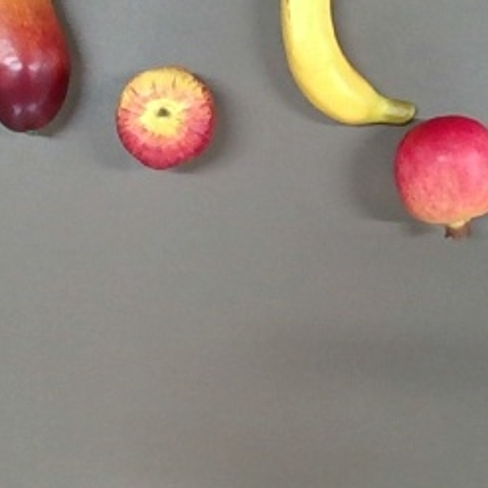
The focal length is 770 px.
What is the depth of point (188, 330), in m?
0.617
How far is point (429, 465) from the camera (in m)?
0.631
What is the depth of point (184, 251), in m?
0.606
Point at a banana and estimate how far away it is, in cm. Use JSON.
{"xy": [325, 74], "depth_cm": 54.0}
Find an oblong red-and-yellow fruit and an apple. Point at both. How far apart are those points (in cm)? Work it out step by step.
Oblong red-and-yellow fruit: at (22, 54), depth ≈ 52.9 cm
Apple: at (166, 113), depth ≈ 52.5 cm
Offset in the image plane ≈ 10.9 cm
Depth offset = 52.9 − 52.5 = 0.4 cm
Straight-line distance = √(offset in the image plane² + depth offset²) = √(10.9² + 0.4²) = 10.9 cm
